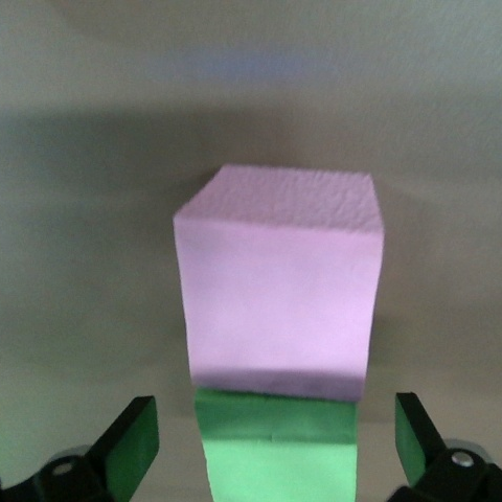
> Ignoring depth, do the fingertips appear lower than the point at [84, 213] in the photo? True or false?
True
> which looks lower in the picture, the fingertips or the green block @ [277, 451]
The green block @ [277, 451]
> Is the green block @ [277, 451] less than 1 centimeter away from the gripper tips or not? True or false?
False
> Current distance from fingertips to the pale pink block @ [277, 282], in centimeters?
approx 6.5 centimeters
